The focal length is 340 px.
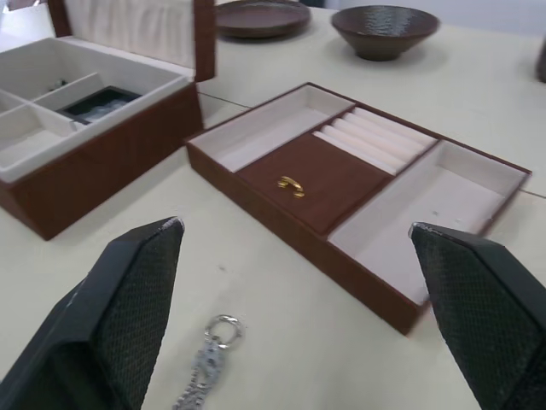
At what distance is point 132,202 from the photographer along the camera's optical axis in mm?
264

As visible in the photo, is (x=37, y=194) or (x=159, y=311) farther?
(x=37, y=194)

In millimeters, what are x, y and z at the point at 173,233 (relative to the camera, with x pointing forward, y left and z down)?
(96, 28, 8)

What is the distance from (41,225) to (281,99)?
0.23 metres

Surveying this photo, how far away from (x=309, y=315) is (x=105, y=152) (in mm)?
188

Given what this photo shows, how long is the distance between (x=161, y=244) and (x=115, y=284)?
0.02 metres

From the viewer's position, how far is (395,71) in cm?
42.5

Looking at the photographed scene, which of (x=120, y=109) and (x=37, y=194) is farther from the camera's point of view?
(x=120, y=109)

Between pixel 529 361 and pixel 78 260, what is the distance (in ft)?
0.80

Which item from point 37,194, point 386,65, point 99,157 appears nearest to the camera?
point 37,194

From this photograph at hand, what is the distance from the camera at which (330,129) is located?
0.28 m

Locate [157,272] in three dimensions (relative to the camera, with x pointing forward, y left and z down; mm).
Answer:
(81, 28, 16)

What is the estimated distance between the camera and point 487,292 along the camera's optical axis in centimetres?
6.8

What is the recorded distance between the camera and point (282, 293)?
0.661 feet

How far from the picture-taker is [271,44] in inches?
19.70

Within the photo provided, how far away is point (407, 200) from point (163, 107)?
212mm

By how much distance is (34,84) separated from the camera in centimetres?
38.1

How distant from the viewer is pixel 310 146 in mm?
261

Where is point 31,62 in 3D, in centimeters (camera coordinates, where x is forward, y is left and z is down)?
(37.3, 27.4, -16.5)

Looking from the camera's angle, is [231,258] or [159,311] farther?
[231,258]

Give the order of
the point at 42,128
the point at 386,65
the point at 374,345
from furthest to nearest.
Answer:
the point at 386,65 → the point at 42,128 → the point at 374,345

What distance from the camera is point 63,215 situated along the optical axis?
0.779ft

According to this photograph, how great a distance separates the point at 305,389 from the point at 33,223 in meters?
0.20
